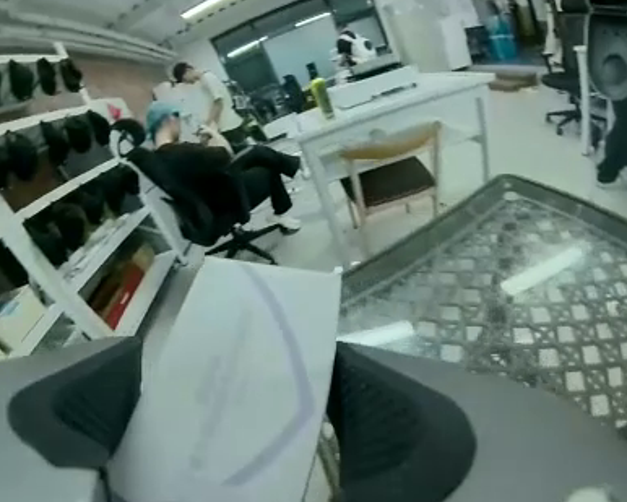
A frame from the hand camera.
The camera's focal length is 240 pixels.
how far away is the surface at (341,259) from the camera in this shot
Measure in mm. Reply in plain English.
I'd say 1135 millimetres.

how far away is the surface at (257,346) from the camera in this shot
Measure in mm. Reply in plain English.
I'd say 82 millimetres.

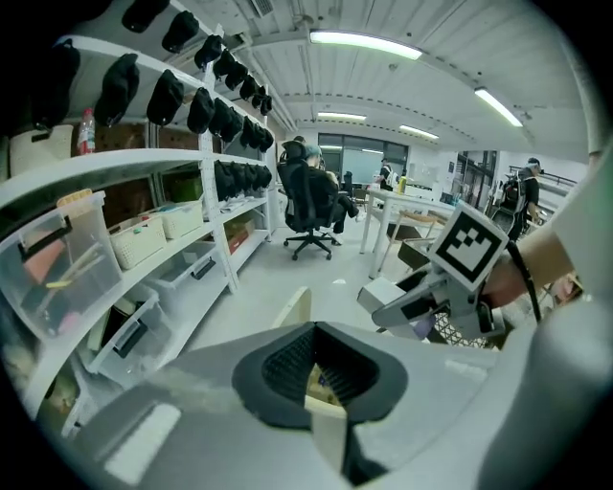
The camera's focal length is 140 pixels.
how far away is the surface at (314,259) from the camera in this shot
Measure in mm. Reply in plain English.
I'd say 1575 millimetres.

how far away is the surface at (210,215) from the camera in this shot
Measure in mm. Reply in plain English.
I'd say 771 millimetres.

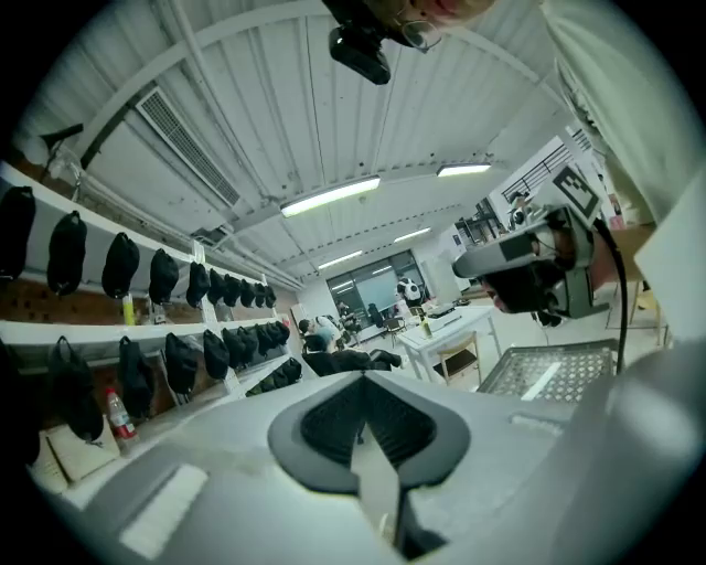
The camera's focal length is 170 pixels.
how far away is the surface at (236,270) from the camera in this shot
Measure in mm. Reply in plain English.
I'd say 2293 millimetres.

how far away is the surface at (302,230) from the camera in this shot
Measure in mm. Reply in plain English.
I'd say 2770 millimetres.

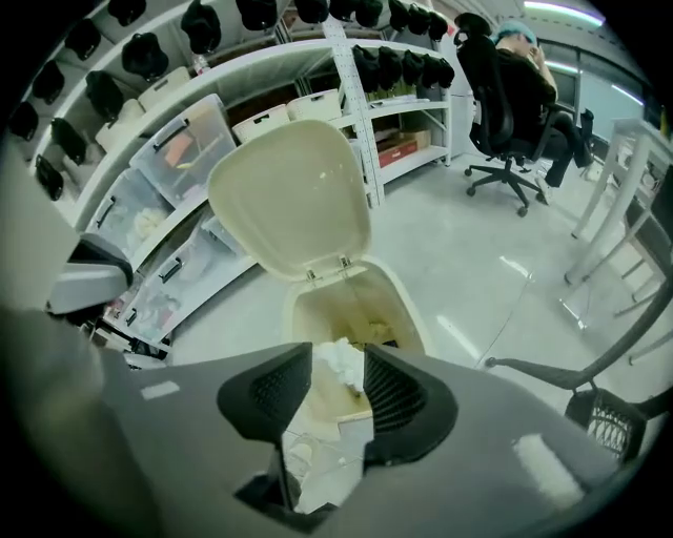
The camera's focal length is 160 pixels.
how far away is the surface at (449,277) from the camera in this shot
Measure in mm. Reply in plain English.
I'd say 611 millimetres.

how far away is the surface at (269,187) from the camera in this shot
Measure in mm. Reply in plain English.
I'd say 170 millimetres.

